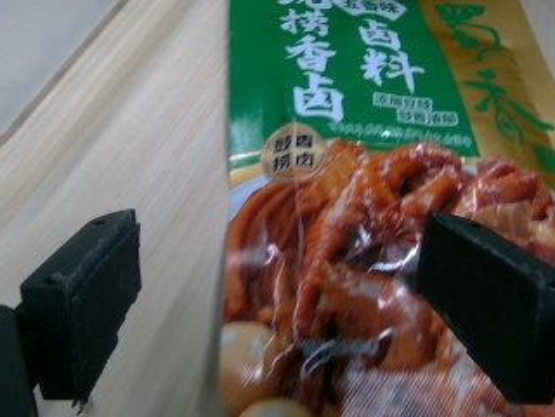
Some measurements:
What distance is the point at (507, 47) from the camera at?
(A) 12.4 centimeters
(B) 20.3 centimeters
(B) 20.3 centimeters
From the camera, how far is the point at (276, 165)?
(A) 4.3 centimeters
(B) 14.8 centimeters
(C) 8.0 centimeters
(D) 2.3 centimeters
(B) 14.8 centimeters
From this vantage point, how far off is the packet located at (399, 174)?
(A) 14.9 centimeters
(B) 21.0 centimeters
(A) 14.9 centimeters
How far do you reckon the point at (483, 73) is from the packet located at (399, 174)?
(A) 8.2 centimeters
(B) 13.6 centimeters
(A) 8.2 centimeters
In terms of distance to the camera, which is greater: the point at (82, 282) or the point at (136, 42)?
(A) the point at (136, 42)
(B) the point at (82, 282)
(A) the point at (136, 42)
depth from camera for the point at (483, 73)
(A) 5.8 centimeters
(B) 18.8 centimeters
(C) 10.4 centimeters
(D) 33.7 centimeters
(B) 18.8 centimeters
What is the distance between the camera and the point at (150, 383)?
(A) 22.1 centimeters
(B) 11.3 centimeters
(B) 11.3 centimeters
